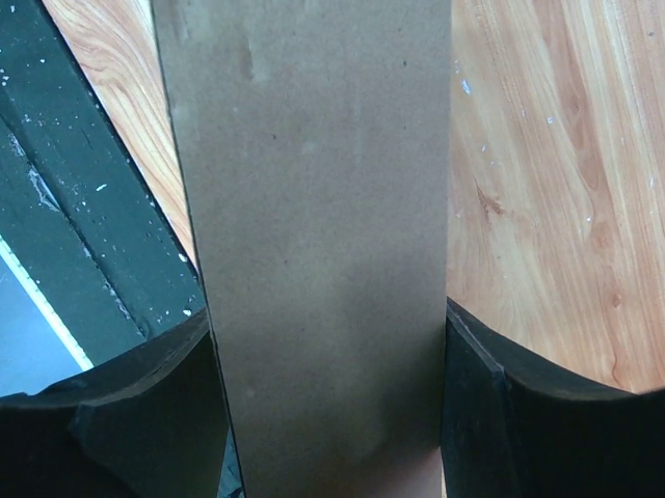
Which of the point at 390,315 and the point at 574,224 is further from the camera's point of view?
the point at 574,224

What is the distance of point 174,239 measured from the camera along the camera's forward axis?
0.31 metres

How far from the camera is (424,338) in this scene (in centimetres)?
10.6

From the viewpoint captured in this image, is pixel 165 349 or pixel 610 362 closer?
pixel 165 349

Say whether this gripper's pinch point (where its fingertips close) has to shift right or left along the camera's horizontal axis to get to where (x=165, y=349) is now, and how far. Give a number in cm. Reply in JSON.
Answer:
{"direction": "left", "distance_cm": 2.9}

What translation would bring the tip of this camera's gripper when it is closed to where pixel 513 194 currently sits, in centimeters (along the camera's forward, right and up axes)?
(12.9, 12.0, 5.1)

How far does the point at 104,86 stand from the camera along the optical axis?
0.28 metres

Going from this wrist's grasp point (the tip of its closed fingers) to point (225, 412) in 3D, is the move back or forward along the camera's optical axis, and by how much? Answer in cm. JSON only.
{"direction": "back", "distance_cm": 4.1}

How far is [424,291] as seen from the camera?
0.10m

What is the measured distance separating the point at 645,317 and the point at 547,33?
0.20 meters

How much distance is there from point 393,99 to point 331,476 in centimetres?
8.8

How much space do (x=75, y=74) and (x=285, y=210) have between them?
10.39 inches

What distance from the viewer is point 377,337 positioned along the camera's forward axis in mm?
100

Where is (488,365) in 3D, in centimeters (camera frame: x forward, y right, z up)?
(8.2, 2.9, -2.2)

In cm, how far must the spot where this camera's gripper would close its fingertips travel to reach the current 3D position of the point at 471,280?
18.3

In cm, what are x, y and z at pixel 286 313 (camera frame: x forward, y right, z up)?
(9.0, -0.9, -1.3)

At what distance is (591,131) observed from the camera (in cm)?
26.1

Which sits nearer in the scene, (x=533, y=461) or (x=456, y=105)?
(x=533, y=461)

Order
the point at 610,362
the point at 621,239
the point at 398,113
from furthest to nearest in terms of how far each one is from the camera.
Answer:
1. the point at 610,362
2. the point at 621,239
3. the point at 398,113

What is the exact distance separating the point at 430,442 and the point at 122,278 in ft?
0.90

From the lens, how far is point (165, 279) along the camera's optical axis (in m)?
0.32

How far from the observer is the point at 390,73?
0.276ft

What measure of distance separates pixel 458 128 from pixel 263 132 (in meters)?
0.21

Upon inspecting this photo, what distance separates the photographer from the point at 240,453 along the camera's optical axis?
98mm

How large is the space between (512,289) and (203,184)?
0.27 meters

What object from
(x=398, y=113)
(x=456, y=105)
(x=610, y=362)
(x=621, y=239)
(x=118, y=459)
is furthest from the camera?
(x=610, y=362)

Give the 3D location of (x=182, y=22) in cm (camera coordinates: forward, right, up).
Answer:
(7.0, -2.4, 3.6)
